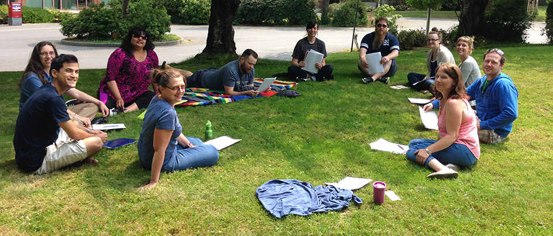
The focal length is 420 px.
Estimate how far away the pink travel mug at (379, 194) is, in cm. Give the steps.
Opposite edges: (379, 181), (379, 205)
True span ≈ 22.5 cm
Apparent span = 205 - 181 = 24 px
Distance = focal length · true span / apparent span = 420 · 22.5 / 24 = 393.8 cm
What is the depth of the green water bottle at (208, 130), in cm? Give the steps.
Opposite edges: (208, 120), (208, 140)
True span ≈ 27.7 cm
Apparent span = 140 - 120 = 20 px
Distance = focal length · true span / apparent span = 420 · 27.7 / 20 = 581.7 cm
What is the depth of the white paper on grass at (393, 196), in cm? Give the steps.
Opposite edges: (384, 191), (400, 199)
True span ≈ 17.6 cm
Apparent span = √((400 - 384)² + (199 - 191)²) = 18 px
Distance = focal length · true span / apparent span = 420 · 17.6 / 18 = 410.7 cm
